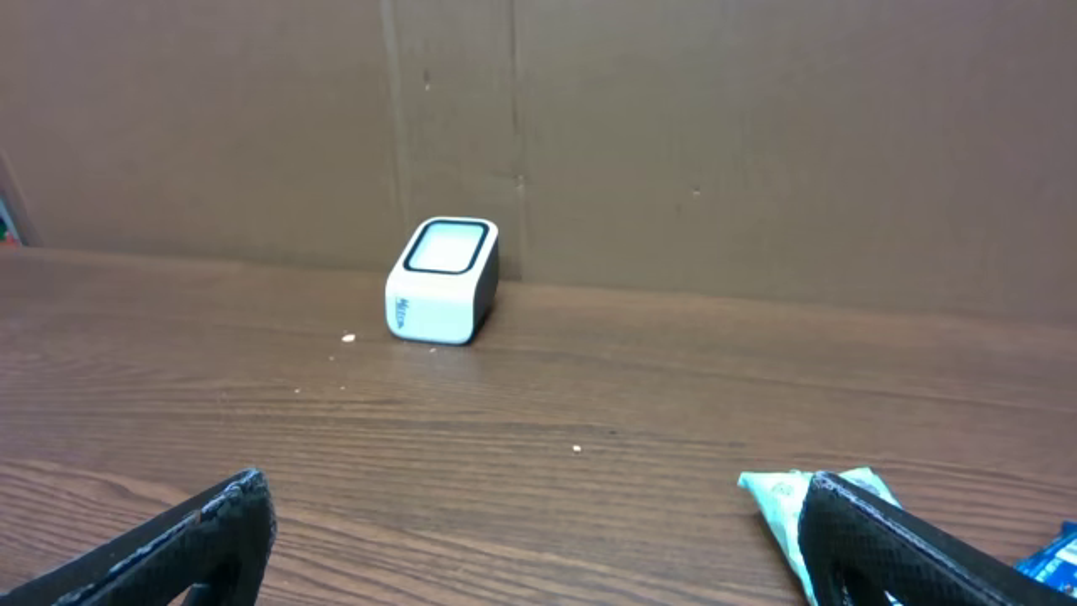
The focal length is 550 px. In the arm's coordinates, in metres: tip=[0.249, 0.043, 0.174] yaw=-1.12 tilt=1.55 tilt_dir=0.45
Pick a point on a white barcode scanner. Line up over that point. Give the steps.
White barcode scanner: pixel (443, 276)
Going straight down, the gripper lands: below the picture
Offset right in the picture ≈ -0.088 m
Offset up in the picture ≈ 0.403 m
Picture right, in the arm's axes = (cos(yaw), sin(yaw)) = (cos(-1.12), sin(-1.12)) = (0.436, -0.900)
Picture up, in the arm's axes = (-sin(yaw), cos(yaw)) = (0.900, 0.436)
Move = offset right × picture right + offset up × picture up = -0.088 × (0.436, -0.900) + 0.403 × (0.900, 0.436) = (0.324, 0.255) m
Target = tip + move = (0.249, 0.043) + (0.324, 0.255) = (0.573, 0.298) m
Length of the move = √(0.324² + 0.255²) = 0.412 m
Lined up already (within 0.02 m)? 0.412 ≥ 0.02, so no
